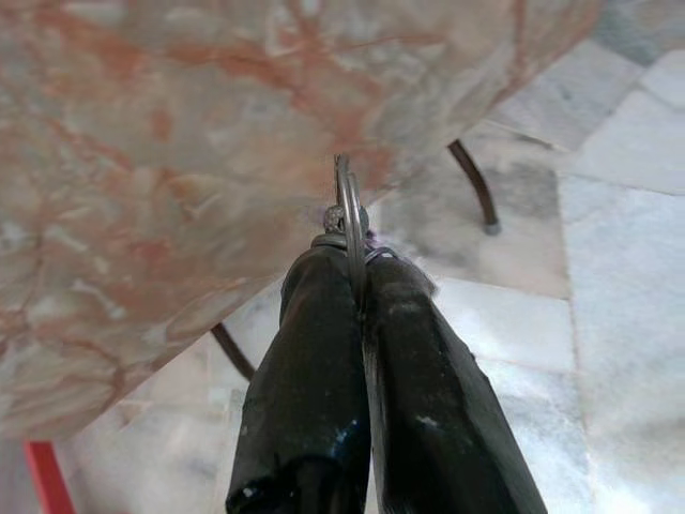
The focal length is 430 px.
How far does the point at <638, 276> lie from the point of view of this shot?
about 69.1 cm
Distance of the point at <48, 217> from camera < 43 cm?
yes
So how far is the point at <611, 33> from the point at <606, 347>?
about 63.6 cm
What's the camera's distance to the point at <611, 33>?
about 85.9 cm
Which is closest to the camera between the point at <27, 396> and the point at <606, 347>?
the point at <27, 396>
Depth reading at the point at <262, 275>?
about 52.9 cm
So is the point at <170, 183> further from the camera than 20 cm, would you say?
yes
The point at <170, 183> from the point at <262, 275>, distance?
about 19.7 cm
